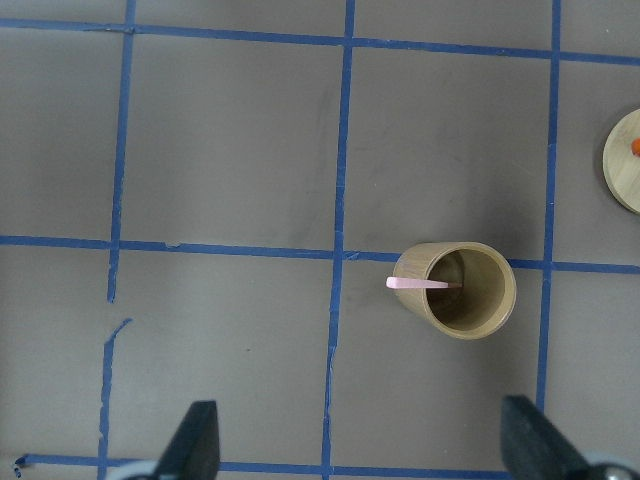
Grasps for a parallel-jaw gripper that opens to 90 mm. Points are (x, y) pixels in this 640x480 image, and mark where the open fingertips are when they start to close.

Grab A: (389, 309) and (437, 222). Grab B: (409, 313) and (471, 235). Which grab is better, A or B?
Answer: B

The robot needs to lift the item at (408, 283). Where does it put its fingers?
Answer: [[417, 323], [461, 233]]

